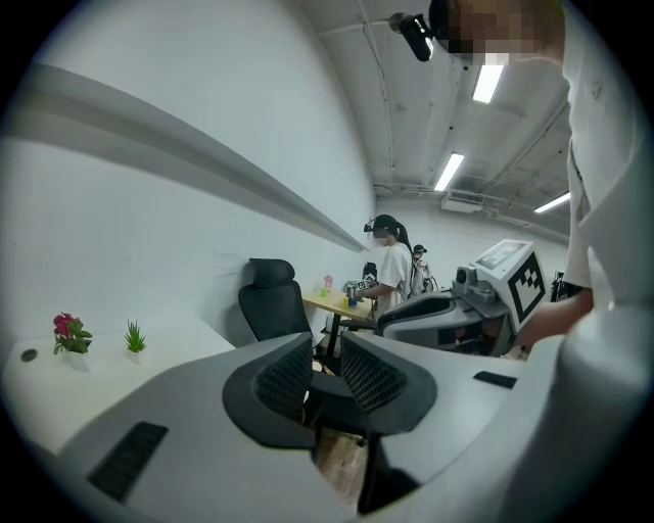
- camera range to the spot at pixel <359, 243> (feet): 9.3
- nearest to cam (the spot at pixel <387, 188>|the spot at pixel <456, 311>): spot at pixel <456, 311>
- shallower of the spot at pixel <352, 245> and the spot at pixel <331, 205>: spot at pixel <331, 205>
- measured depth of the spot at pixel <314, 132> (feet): 3.0
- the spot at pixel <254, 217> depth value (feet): 2.6
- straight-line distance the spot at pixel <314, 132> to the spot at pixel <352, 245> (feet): 6.9
